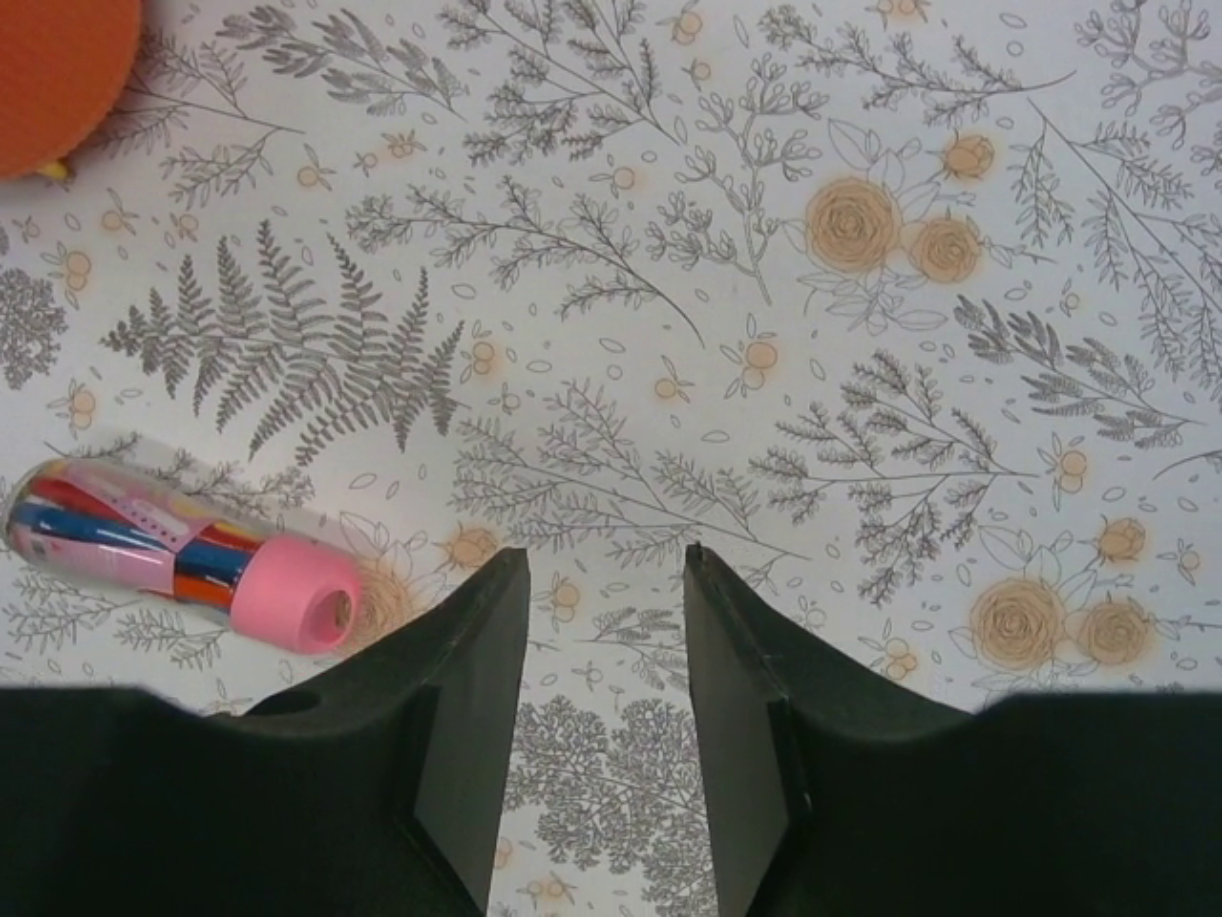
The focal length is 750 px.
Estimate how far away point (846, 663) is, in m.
0.089
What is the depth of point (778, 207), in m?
0.313
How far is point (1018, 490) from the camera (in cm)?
31.4
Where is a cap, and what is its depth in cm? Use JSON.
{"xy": [298, 587], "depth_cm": 28.6}
